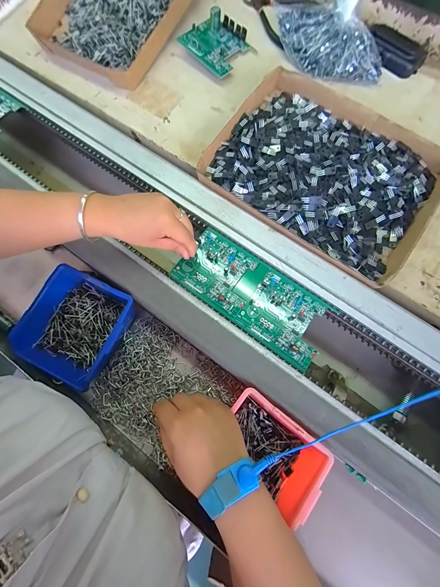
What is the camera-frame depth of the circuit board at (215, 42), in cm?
42.0
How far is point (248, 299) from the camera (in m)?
0.328
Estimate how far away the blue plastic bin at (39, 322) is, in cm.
32.6
